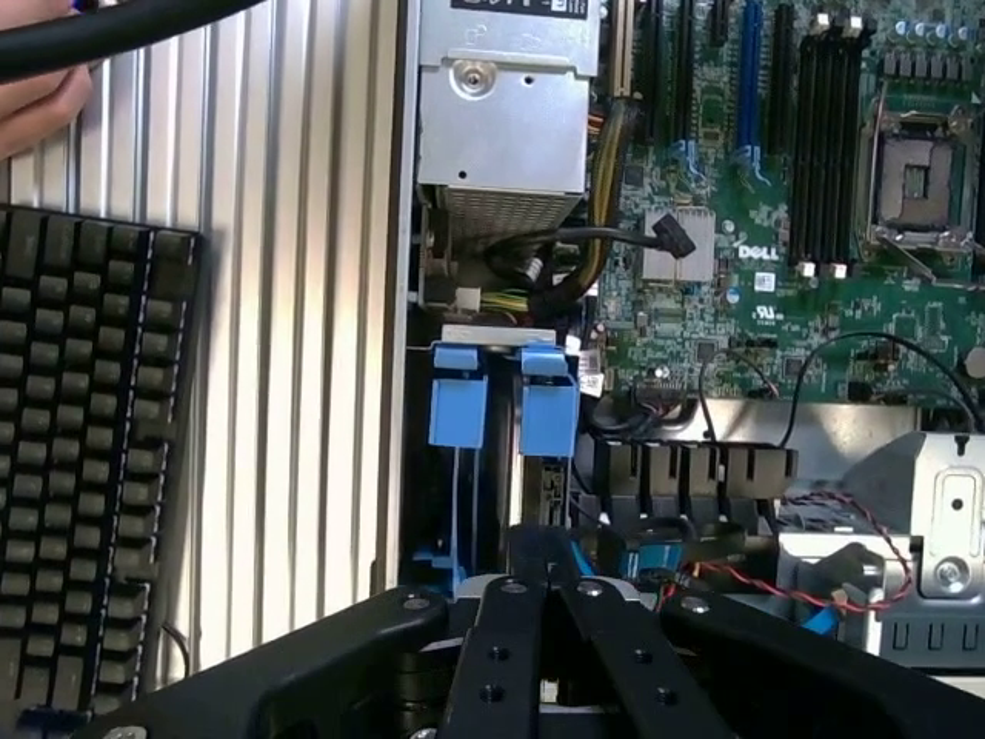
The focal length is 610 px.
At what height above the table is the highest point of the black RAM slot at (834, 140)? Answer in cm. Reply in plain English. Its top is 1.9 centimetres up.
